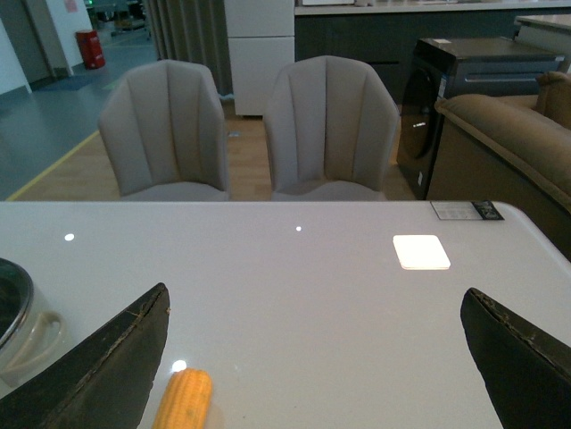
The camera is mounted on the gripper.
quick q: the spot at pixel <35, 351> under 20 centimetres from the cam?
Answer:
no
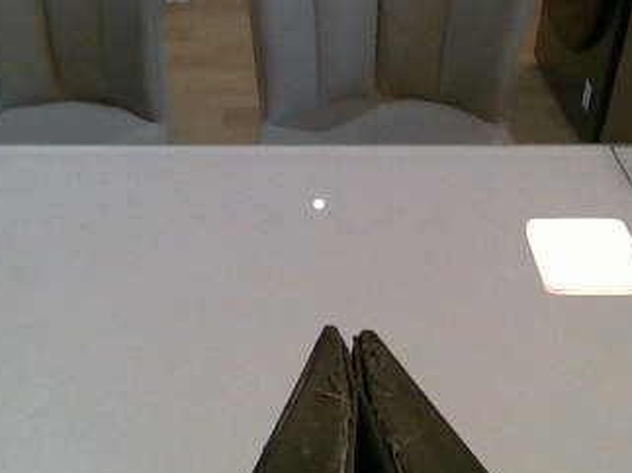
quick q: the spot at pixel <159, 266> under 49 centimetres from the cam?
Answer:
no
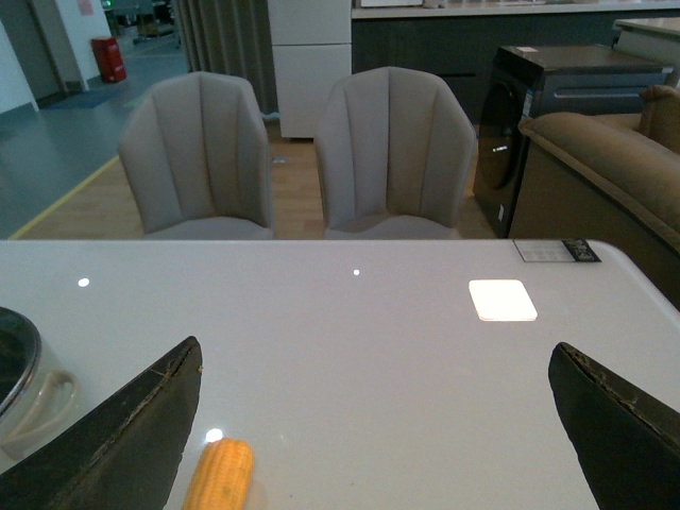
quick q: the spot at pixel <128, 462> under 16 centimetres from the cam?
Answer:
yes
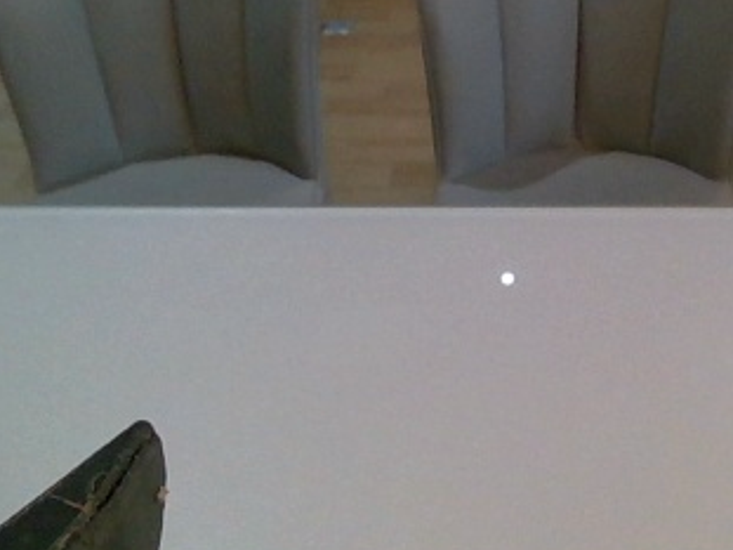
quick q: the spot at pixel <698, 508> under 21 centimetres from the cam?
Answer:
no
